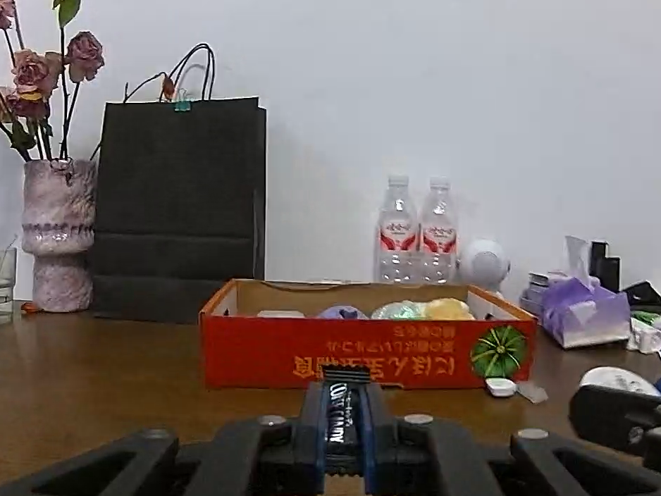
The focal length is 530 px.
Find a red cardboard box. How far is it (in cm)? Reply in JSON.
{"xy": [248, 349], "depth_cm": 47.8}
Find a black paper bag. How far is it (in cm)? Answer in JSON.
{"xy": [181, 175], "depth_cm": 72.6}
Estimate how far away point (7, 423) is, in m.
0.347
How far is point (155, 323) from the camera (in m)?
0.724
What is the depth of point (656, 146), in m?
0.852
